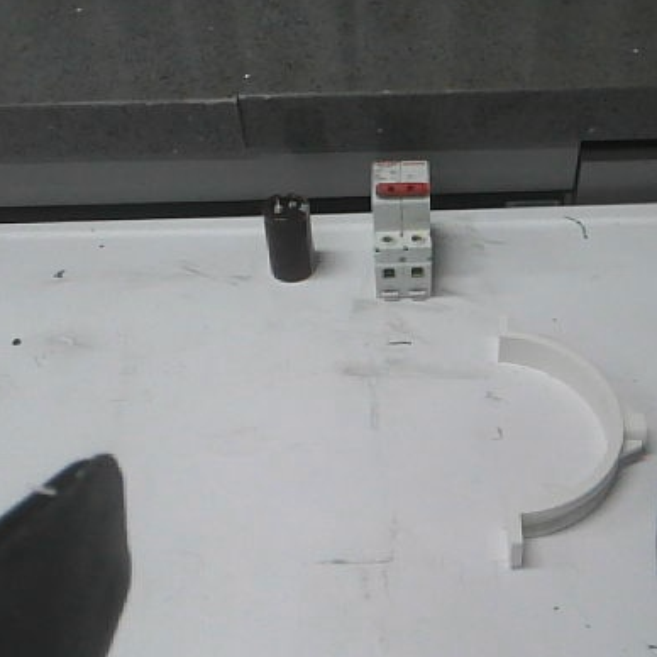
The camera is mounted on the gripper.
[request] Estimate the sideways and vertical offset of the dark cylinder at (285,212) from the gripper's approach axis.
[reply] 66 mm left and 66 mm down
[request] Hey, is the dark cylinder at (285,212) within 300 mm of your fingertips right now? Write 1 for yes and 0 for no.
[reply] 0
